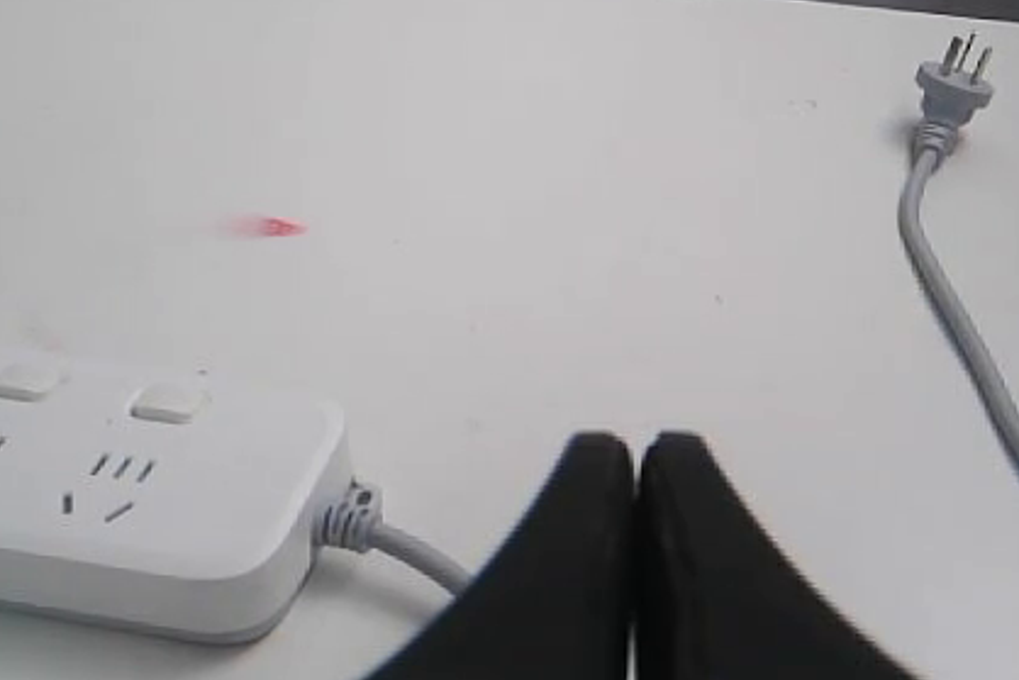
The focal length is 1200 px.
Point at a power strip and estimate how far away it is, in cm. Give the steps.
Position in the image: (71, 488)
Edges: (61, 612), (103, 364)
Size in pixels = sqrt((103 - 61)^2 + (612 - 364)^2) = 252 px
True size ≈ 6.7 cm
Depth = focal length * true size / size in pixels = 1200 * 6.7 / 252 = 31.9 cm
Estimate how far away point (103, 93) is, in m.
0.538
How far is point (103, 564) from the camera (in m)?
0.294
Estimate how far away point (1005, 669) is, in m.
0.313
